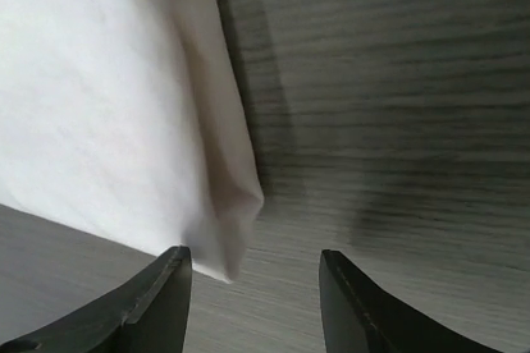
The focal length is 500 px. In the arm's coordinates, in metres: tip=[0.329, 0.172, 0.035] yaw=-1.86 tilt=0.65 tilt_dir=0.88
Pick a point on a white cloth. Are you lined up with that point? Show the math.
White cloth: pixel (39, 49)
Going straight down, the gripper lands at: (290, 219)
Offset right in the image: about -0.072 m
Offset up in the image: about 0.049 m
Image right, in the arm's axes = (cos(yaw), sin(yaw)) = (cos(-1.86), sin(-1.86)) = (-0.285, -0.958)
Image up, in the arm's axes = (-sin(yaw), cos(yaw)) = (0.958, -0.285)
Move = offset right * image right + offset up * image up = -0.072 * (-0.285, -0.958) + 0.049 * (0.958, -0.285) = (0.067, 0.055) m
Target = tip + move = (0.329, 0.172) + (0.067, 0.055) = (0.396, 0.227) m
Length of the move = sqrt(0.067^2 + 0.055^2) = 0.087 m
Lined up (within 0.02 m)? 0.087 >= 0.02, so no
